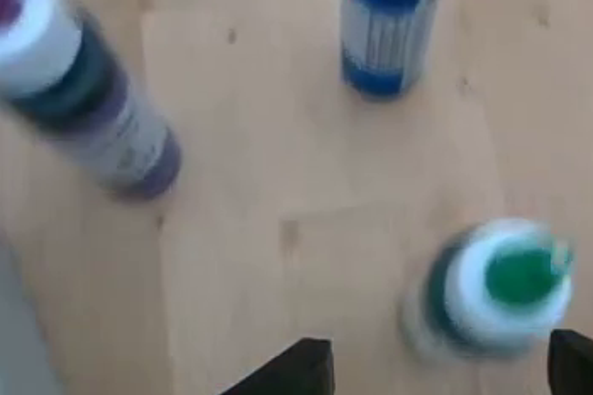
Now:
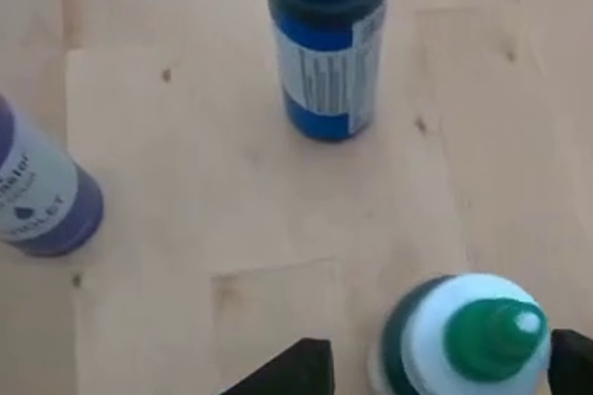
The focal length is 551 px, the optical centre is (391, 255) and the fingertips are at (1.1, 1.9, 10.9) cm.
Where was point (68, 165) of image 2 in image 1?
[158, 119]
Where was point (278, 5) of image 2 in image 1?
out of view
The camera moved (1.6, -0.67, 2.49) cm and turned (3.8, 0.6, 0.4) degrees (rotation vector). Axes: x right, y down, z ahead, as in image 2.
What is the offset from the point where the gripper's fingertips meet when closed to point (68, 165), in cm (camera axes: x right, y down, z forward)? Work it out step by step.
In image 1: (158, 119)
Lens distortion: small
Corrected for the turn = (158, 119) rotated by (-3.8, -0.6, -0.4) degrees = (154, 158)
Parallax in x = 154 - 68 = 86 px
Pixels from centre = 154 - 391 = -237 px
Depth = (focal length * move right - pixels from centre * move ahead) / parallax = (551 * 1.6 - (-237) * 2.49) / 86 = (881.6 - (-590.13)) / 86 = 1471.73 / 86 = 17.1 cm
Right of the camera = (x - centre x) * depth / focal length = (68 - 391) * 17.1 / 551 = -10.0 cm
Down from the camera = (y - centre y) * depth / focal length = (165 - 255) * 17.1 / 551 = -2.8 cm
From the fingertips = (right, down, depth) - fingertips = (-10.0, -2.8, 17.1) - (1.1, 1.9, 10.9) = (-11.1, -4.7, 6.2) cm
Between the fingers? no
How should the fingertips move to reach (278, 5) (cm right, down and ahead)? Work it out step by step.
In image 1: out of view, so can't triangulate
Estimated depth ~ 14.2 cm
Right of the camera = (x - centre x) * depth / focal length = (278 - 391) * 14.2 / 551 = -2.9 cm
Down from the camera = (y - centre y) * depth / focal length = (5 - 255) * 14.2 / 551 = -6.4 cm
From the fingertips = (right, down, depth) - fingertips = (-2.9, -6.4, 14.2) - (1.1, 1.9, 10.9) = (-4.0, -8.3, 3.3) cm
Between the fingers? no
